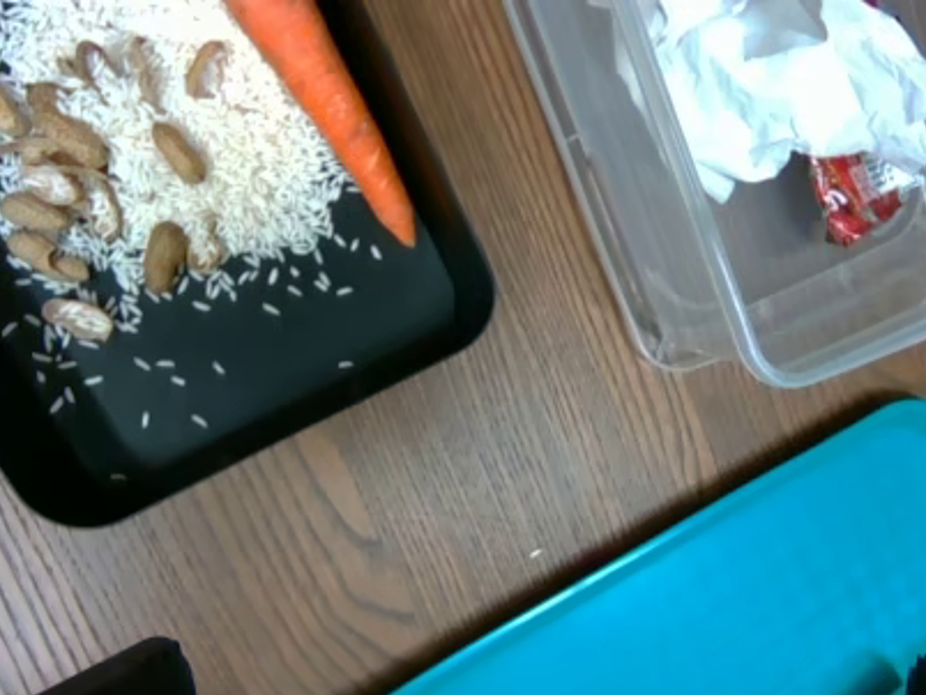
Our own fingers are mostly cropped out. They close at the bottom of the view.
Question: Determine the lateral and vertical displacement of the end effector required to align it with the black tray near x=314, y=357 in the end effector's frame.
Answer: 3.9 inches left; 1.8 inches down

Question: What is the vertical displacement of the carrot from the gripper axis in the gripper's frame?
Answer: 3.1 inches up

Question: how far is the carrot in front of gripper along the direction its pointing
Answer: approx. 9.2 inches

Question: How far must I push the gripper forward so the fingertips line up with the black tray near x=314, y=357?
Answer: approx. 8.8 inches

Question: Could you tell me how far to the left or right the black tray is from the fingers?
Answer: 3.9 inches left

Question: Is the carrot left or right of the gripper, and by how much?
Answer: 3.7 inches left

